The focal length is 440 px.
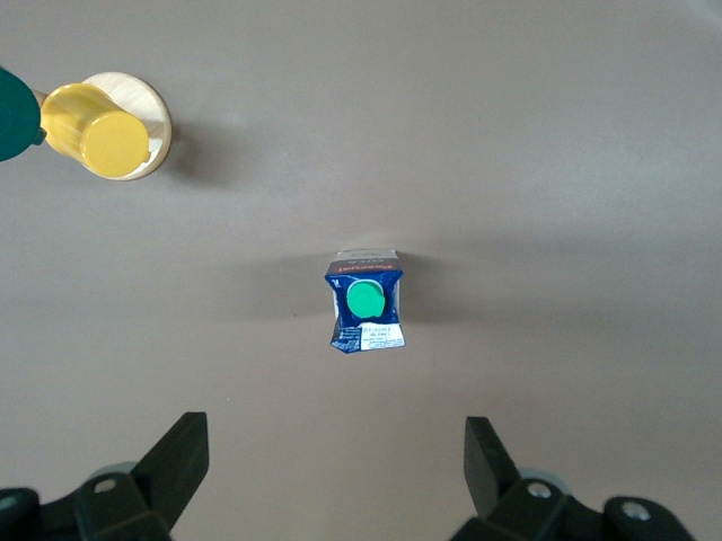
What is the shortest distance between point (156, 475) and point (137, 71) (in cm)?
58.0

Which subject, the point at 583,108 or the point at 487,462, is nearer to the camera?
the point at 487,462

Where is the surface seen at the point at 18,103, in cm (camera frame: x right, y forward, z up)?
(-23.5, 29.5, 11.7)

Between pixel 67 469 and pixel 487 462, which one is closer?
pixel 487 462

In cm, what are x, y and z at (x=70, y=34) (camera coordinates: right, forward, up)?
(-36.6, 54.0, 30.0)

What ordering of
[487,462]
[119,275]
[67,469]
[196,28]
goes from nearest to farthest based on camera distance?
[487,462] < [196,28] < [119,275] < [67,469]

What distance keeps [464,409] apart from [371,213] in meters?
0.30

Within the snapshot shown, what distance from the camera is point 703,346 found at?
1.955 ft

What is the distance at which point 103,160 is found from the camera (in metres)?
0.42

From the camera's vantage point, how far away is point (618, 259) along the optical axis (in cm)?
57.9

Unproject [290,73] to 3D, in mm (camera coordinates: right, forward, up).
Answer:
(-93, 546, 253)

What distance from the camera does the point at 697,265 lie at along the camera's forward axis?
0.58 meters

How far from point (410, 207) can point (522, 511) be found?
0.49 metres

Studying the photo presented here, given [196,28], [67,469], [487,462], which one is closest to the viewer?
[487,462]

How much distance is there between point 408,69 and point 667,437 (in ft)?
2.04

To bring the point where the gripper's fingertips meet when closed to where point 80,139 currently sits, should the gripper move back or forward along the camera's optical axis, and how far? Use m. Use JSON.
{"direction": "forward", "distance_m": 0.237}

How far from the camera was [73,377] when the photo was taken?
2.013 feet

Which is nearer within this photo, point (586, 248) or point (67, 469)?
point (586, 248)

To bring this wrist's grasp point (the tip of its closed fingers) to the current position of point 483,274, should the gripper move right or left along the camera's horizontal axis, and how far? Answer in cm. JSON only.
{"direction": "right", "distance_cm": 16.9}

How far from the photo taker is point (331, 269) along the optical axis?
426mm

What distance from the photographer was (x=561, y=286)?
0.58 m

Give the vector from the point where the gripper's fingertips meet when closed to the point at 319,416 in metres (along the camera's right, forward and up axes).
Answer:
(-0.053, 0.456, -0.138)

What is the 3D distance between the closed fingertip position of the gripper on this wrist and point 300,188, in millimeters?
446

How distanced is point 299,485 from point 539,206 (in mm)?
518

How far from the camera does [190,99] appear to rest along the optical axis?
1.811 feet

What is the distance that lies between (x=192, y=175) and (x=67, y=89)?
167 mm

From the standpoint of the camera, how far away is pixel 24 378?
0.61m
